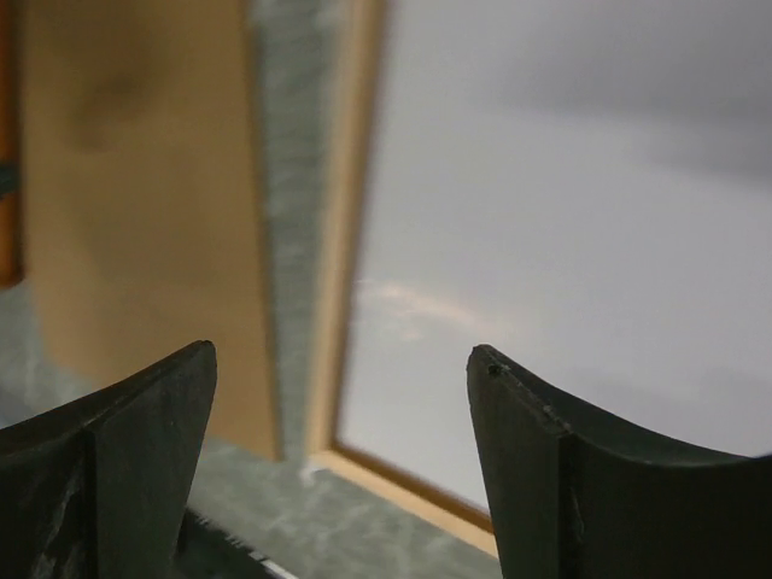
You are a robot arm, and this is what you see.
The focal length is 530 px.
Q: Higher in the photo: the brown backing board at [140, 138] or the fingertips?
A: the brown backing board at [140, 138]
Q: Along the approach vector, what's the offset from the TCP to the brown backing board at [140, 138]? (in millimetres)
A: 223 mm
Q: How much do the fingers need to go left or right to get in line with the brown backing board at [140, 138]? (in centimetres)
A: left 14.6 cm
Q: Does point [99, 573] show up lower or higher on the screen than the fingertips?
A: lower
